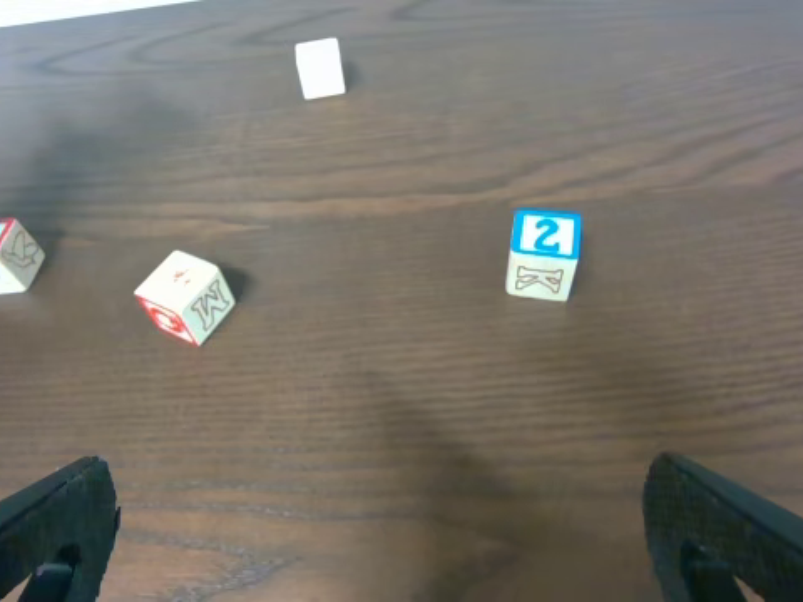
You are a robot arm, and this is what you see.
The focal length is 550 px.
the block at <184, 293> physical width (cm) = 3.9
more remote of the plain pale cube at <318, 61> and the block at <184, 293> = plain pale cube
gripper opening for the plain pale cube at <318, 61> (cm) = 3.1
